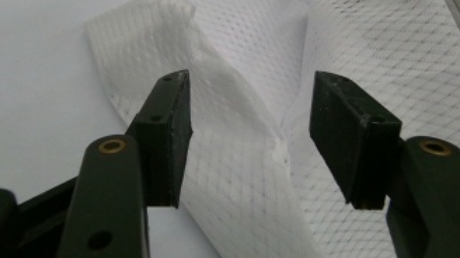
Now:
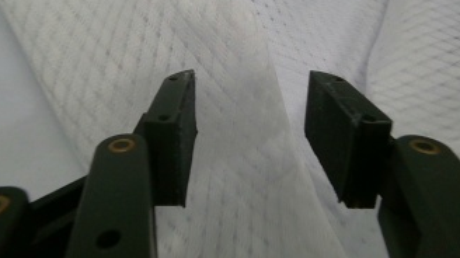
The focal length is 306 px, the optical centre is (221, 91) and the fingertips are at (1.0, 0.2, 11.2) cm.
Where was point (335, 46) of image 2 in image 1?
[289, 73]
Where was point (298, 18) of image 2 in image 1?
[267, 48]
